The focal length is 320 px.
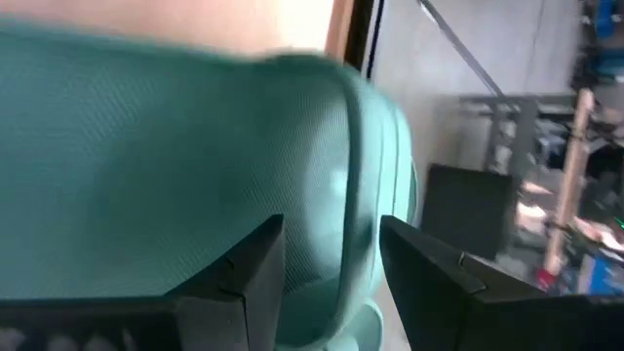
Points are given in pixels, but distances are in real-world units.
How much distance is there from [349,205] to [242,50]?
0.100 metres

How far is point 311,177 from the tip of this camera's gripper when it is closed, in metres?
0.024

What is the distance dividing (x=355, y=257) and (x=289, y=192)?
3.6 cm

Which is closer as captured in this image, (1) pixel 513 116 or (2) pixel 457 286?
(2) pixel 457 286

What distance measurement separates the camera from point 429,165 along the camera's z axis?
7.691 ft

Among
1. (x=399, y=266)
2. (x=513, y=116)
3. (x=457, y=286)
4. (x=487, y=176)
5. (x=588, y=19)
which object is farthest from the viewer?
(x=588, y=19)

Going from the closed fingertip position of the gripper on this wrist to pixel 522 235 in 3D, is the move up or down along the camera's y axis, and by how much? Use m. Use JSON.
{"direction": "down", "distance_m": 0.472}

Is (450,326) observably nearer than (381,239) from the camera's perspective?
Yes

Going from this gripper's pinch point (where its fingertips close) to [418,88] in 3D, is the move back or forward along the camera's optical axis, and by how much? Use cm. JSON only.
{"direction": "forward", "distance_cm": 194.0}

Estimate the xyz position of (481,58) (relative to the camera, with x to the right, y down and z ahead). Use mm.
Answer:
(1462, -981, 2700)

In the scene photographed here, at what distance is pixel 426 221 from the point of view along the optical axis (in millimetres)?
2437

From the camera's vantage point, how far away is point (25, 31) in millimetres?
97

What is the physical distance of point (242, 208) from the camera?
4.93 inches

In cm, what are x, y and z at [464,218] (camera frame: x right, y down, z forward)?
(109.1, 32.9, 224.0)

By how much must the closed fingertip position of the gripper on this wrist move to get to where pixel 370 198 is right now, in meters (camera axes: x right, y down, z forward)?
(0.010, -0.010, 0.000)

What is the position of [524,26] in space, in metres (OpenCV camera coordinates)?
(2.281, -1.556, 3.355)

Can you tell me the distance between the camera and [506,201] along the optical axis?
2062 mm

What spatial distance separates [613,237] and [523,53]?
2148mm

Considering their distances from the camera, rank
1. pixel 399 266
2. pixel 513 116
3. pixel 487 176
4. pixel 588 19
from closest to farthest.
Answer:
pixel 399 266 → pixel 487 176 → pixel 513 116 → pixel 588 19

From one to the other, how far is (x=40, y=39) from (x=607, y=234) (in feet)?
10.310

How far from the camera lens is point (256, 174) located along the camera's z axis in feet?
0.409

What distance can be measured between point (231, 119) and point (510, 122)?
3031mm

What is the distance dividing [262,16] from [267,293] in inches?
5.36

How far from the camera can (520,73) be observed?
349.1 centimetres

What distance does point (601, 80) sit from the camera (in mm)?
4098

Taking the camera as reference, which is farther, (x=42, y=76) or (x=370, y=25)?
(x=370, y=25)

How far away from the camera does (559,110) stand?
91.02 inches
